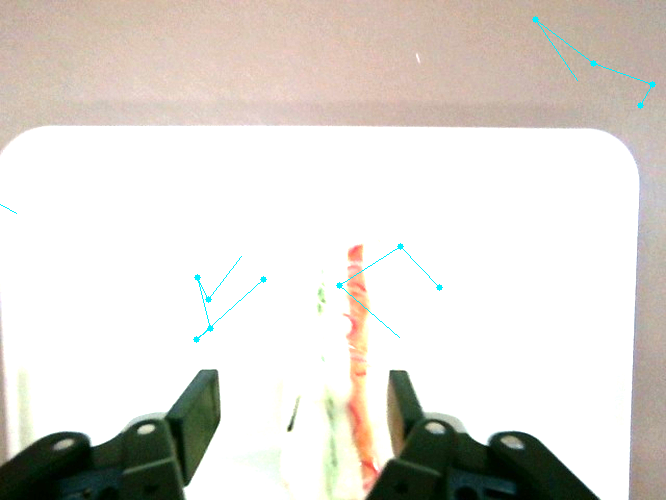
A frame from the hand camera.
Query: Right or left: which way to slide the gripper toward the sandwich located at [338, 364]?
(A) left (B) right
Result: B
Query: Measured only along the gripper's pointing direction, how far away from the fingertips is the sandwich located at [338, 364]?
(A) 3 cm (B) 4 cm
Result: B
